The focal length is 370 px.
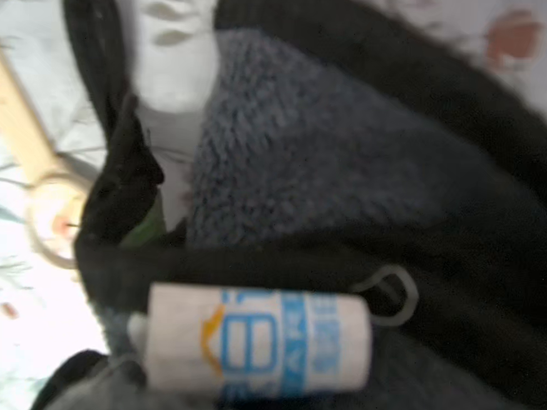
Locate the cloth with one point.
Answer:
[330, 173]

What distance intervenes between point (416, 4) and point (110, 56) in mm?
82

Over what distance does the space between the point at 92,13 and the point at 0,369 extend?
0.143 metres

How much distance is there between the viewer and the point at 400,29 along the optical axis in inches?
3.58

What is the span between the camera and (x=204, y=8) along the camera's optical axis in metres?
0.105

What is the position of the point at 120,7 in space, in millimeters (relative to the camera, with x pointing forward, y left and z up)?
(107, 45, 54)

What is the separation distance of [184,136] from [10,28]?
0.213 feet

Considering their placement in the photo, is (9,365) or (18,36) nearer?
(18,36)

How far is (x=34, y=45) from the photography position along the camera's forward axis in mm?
111

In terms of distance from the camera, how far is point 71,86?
0.371ft

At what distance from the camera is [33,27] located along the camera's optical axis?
110mm

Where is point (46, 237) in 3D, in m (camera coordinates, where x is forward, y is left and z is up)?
(0.128, 0.084, -0.011)

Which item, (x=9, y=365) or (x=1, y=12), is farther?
(x=9, y=365)

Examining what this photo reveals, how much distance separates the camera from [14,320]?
0.139 meters

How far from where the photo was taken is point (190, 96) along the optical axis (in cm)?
11.0

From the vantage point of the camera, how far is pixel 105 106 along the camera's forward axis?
0.349 ft

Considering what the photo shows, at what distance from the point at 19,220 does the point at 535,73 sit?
0.163 metres
